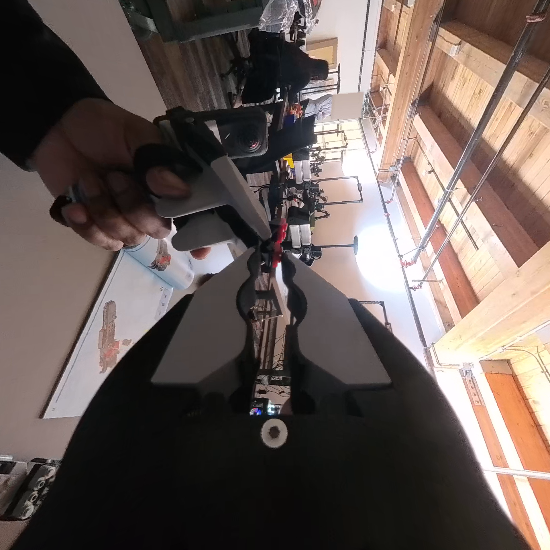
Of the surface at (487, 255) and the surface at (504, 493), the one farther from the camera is the surface at (487, 255).
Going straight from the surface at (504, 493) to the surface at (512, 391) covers 1.1 meters.
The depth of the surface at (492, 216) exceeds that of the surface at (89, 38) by 2.6 meters.
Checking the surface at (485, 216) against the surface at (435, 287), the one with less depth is the surface at (485, 216).
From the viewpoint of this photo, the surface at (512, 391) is 2.8 meters away.
